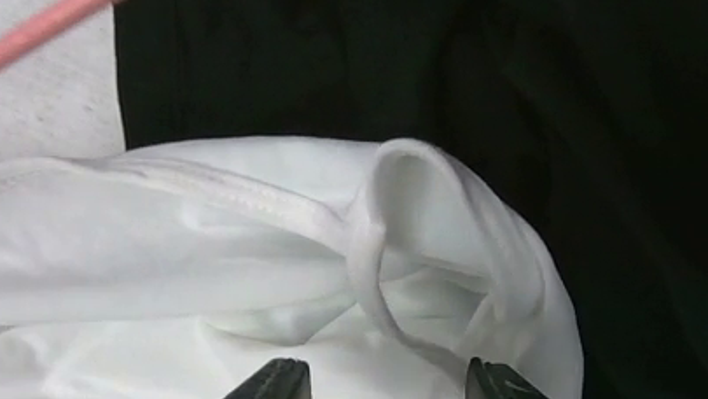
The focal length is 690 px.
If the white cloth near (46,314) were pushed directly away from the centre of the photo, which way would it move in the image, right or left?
left
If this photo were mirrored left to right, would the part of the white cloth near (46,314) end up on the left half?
no
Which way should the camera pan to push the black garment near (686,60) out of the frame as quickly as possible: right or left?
left
